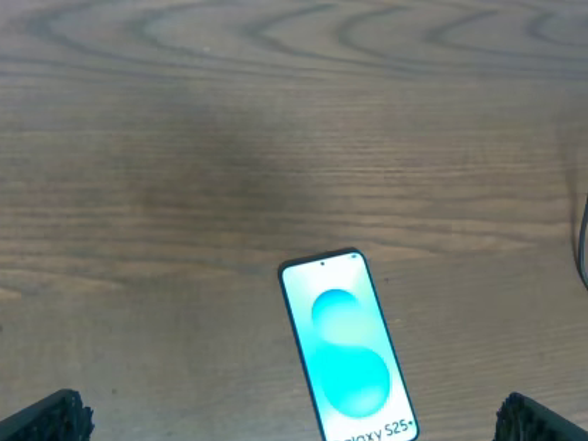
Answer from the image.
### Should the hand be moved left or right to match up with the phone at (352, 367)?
right

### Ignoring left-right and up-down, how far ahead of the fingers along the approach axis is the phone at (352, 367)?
0.216 meters

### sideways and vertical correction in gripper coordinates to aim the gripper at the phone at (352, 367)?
right 0.044 meters / down 0.166 meters

